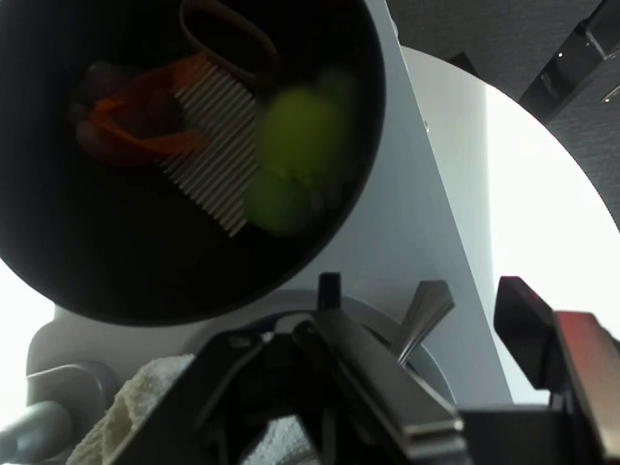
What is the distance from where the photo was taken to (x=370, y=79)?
6.47 inches

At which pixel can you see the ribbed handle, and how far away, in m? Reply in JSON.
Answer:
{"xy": [426, 317], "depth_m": 0.236}

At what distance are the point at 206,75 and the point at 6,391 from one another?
0.208 m

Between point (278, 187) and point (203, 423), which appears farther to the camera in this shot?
point (278, 187)

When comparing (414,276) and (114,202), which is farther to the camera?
(414,276)

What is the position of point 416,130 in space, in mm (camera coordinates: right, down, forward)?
(60, -57, 261)

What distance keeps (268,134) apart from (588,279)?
2.070 ft

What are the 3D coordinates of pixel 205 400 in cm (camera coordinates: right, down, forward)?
(-1.9, 3.1, 8.9)

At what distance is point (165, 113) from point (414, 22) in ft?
4.888

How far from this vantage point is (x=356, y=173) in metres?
0.171

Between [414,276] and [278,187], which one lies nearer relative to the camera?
[278,187]

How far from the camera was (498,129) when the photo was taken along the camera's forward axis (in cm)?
69.5

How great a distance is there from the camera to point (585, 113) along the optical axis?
4.675ft

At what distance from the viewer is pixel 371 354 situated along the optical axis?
3.88 inches

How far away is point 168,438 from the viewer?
3.14 inches

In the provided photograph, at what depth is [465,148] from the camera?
698 millimetres

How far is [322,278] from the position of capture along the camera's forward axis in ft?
0.507

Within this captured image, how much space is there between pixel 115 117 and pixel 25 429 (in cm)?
14.6
